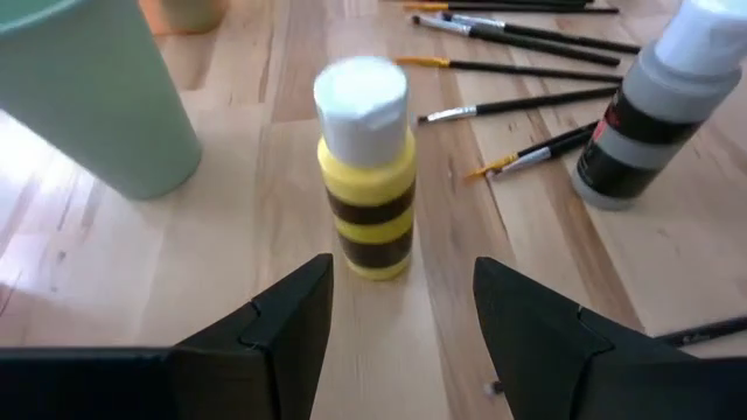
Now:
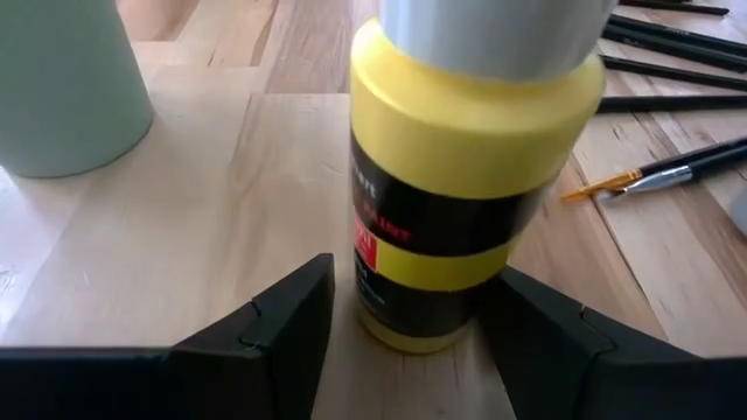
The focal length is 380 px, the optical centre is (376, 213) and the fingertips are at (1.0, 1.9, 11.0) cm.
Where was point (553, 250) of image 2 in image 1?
[456, 212]
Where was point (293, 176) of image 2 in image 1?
[296, 184]
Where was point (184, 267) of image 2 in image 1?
[238, 252]
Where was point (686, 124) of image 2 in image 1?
[561, 113]
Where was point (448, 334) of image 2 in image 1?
[395, 266]
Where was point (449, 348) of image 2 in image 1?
[401, 272]
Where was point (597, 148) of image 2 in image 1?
[495, 139]
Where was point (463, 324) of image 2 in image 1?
[405, 256]
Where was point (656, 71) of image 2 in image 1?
[548, 73]
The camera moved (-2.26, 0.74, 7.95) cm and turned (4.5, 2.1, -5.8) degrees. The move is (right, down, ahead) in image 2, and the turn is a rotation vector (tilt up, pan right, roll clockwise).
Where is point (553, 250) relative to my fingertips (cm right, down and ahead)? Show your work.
Same point in image 1: (456, 212)
Lens distortion: small
With the camera's turn undone = (456, 212) rotated by (-4.5, -2.1, 5.8) degrees = (440, 249)
Parallax in x = 440 - 553 = -113 px
Pixels from centre = 440 - 376 = 64 px
Depth = (focal length · move right - pixels from centre · move ahead) / parallax = (380 · (-2.26) - 64 · 7.95) / (-113) = (-858.8 - 508.8) / (-113) = -1367.6 / (-113) = 12.1 cm
Right of the camera = (x - centre x) · depth / focal length = (553 - 376) · 12.1 / 380 = 5.6 cm
Down from the camera = (y - centre y) · depth / focal length = (250 - 213) · 12.1 / 380 = 1.2 cm
From the fingertips = (right, down, depth) - fingertips = (5.6, 1.2, 12.1) - (1.0, 1.9, 11.0) = (4.6, -0.7, 1.1) cm
Would the fingertips close on that exact spot? maybe
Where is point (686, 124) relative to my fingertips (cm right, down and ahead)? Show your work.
Same point in image 1: (561, 113)
Lens distortion: small
With the camera's turn undone = (561, 113) rotated by (-4.5, -2.1, 5.8) degrees = (549, 163)
Parallax in x = 549 - 686 = -137 px
Pixels from centre = 549 - 376 = 173 px
Depth = (focal length · move right - pixels from centre · move ahead) / parallax = (380 · (-2.26) - 173 · 7.95) / (-137) = (-858.8 - 1375.35) / (-137) = -2234.15 / (-137) = 16.3 cm
Right of the camera ≈ 13.5 cm
Down from the camera ≈ -3.9 cm
From the fingertips = (right, down, depth) - fingertips = (13.5, -3.9, 16.3) - (1.0, 1.9, 11.0) = (12.5, -5.8, 5.3) cm
Would the fingertips close on that exact spot? no
